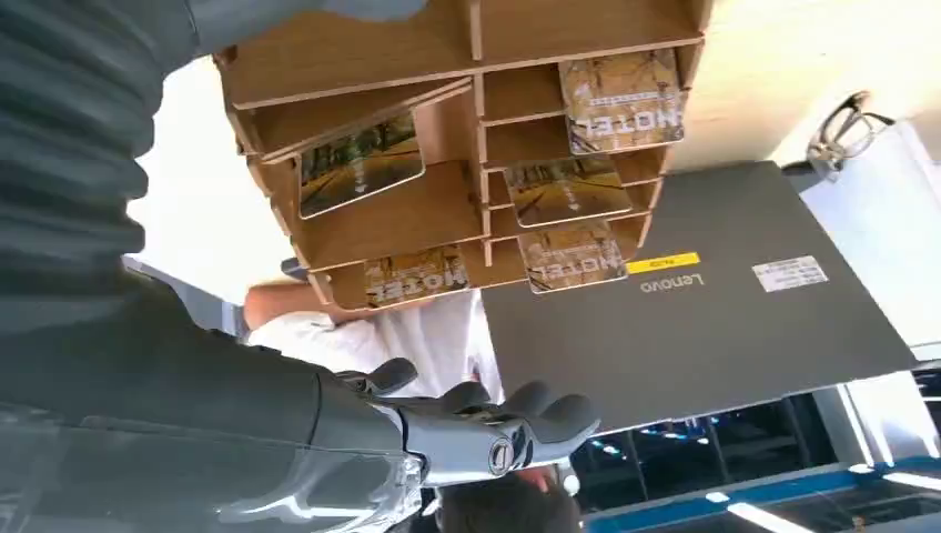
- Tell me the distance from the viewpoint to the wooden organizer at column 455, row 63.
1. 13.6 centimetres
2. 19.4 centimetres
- 2
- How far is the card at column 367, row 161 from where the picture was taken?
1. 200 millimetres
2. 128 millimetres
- 1
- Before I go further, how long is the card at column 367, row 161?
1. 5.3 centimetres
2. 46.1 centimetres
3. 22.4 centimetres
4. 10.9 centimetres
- 1
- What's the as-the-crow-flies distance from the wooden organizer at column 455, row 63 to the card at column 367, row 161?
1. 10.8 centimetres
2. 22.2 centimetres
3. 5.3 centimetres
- 3
